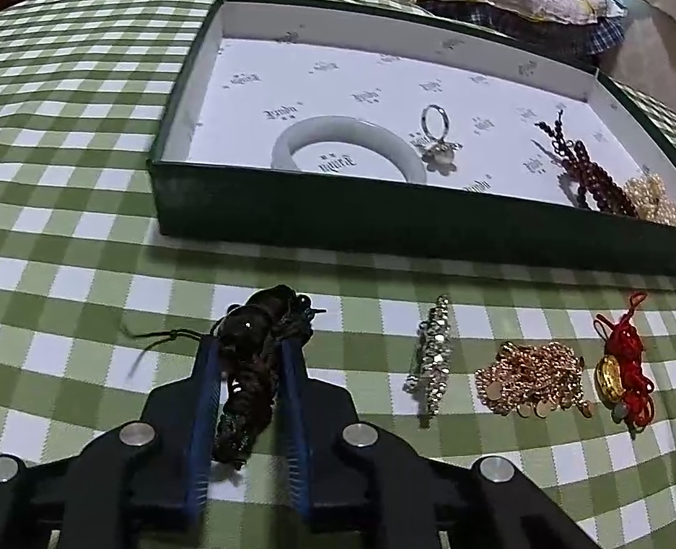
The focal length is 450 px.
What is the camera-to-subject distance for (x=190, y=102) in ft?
0.614

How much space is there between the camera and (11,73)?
21.7 cm

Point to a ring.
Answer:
(437, 129)

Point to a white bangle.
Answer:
(349, 145)

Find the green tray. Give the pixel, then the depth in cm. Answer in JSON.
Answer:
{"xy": [432, 226], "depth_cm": 16.1}

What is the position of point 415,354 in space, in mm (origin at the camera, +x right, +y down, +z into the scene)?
(26, 27, 147)

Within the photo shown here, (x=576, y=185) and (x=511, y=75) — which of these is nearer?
(x=576, y=185)

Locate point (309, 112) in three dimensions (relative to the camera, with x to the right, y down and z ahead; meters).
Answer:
(-0.014, -0.087, 0.228)

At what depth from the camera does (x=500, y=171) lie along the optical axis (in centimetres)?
22.9

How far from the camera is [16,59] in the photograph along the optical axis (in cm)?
23.1

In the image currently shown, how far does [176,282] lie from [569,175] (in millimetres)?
234

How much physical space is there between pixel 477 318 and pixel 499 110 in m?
0.185

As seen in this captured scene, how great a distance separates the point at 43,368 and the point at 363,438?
0.100m

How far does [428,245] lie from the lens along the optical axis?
0.558ft

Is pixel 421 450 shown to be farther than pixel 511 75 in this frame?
No

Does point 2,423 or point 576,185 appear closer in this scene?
point 2,423

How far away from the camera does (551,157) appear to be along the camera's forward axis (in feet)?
0.839

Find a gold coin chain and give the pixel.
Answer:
(533, 378)

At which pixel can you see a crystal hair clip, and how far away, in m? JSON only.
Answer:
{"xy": [430, 353], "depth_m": 0.146}

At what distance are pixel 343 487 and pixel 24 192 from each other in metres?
0.174

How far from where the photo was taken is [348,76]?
0.874 feet

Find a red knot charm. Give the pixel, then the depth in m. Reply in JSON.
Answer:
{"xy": [623, 367], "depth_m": 0.152}

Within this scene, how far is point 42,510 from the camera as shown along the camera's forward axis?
5.4 centimetres
